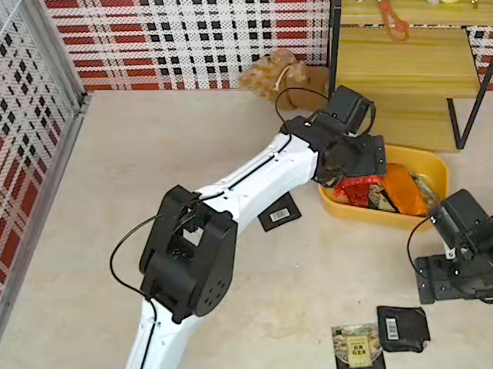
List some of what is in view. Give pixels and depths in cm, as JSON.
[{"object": "black folded tea bag", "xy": [403, 328], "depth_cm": 88.2}, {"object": "red orange small tool", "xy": [397, 29], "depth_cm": 86.2}]
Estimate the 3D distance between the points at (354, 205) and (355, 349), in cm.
25.8
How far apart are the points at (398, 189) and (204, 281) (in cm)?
54.5
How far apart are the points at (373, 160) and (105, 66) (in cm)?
71.9
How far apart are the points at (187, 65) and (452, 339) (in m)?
0.821
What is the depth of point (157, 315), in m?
0.599
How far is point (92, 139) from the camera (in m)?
1.172
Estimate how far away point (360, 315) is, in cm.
90.9
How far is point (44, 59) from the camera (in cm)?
114.3
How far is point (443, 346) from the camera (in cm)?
87.2
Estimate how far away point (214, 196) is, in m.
0.598
